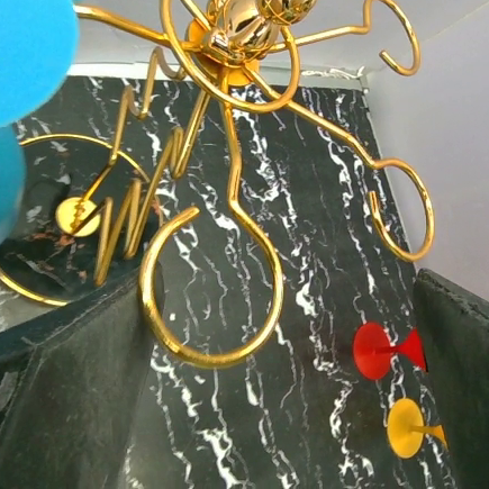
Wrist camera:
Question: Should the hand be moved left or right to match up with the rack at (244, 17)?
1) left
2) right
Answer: 1

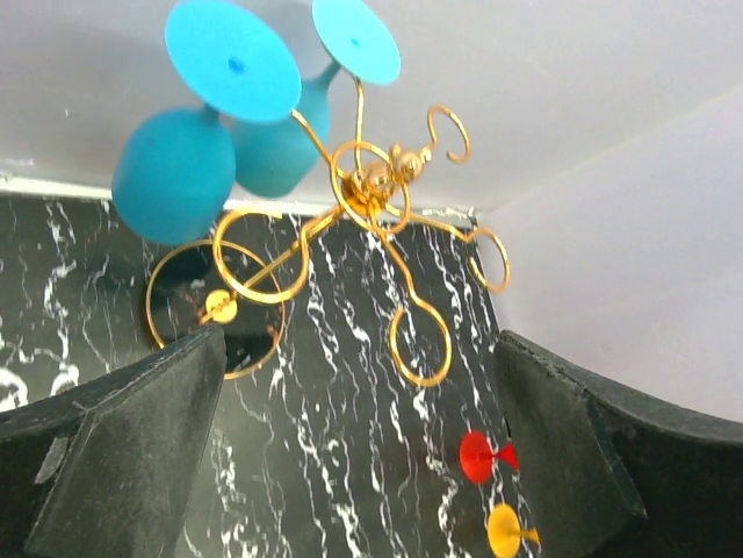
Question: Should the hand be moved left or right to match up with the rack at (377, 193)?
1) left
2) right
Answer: 2

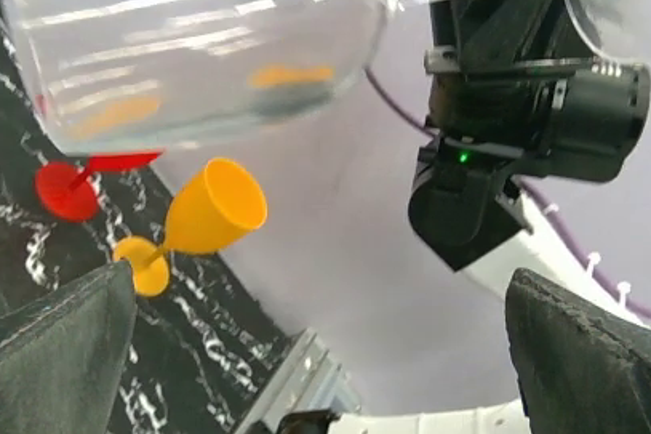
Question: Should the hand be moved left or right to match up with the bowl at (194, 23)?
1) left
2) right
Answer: 1

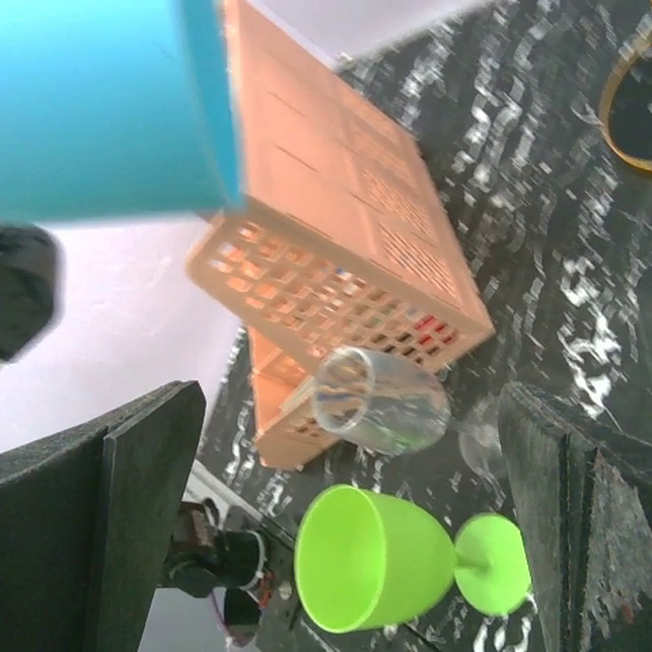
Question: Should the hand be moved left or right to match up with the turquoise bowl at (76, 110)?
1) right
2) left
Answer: 2

